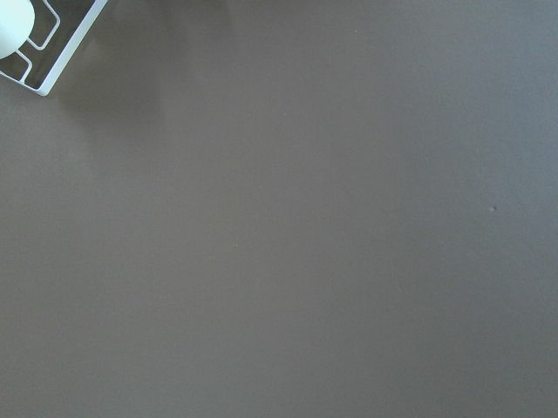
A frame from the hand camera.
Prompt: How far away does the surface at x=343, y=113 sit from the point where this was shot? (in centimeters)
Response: approx. 42.7 centimeters

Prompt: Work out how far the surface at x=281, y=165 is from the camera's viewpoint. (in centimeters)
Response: approx. 42.1 centimeters

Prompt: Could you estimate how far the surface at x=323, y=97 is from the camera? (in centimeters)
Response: approx. 43.1 centimeters

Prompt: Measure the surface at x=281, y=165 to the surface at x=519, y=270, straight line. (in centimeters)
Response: approx. 25.5 centimeters

